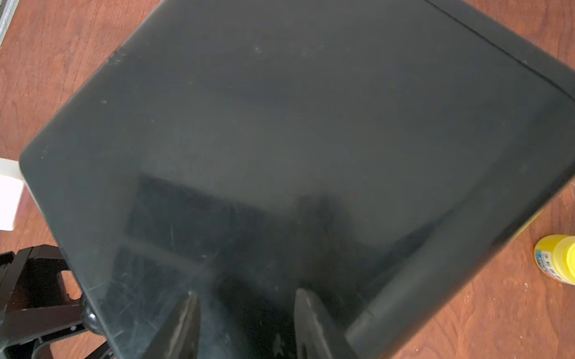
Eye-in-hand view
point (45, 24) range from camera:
36.6 cm
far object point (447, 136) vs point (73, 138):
point (73, 138)
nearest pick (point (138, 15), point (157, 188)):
point (157, 188)
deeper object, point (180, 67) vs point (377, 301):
point (180, 67)
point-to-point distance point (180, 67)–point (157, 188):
5.8 cm
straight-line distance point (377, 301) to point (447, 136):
6.1 cm
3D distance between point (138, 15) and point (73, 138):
30.5 cm
